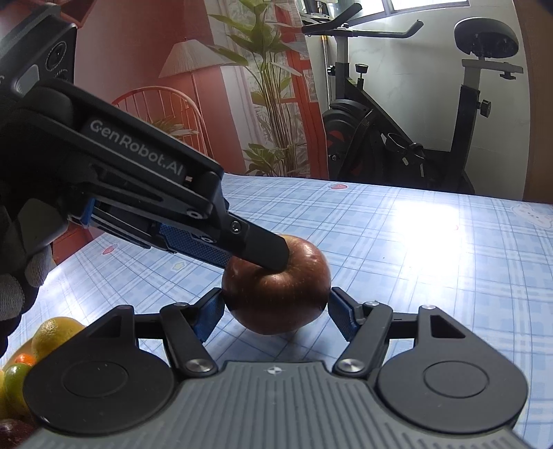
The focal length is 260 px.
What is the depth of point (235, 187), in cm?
47.1
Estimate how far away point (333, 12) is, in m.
1.149
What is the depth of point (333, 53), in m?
1.201
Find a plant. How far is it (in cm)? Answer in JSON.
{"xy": [258, 38], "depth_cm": 79.0}
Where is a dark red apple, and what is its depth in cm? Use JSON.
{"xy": [271, 303], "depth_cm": 11.6}
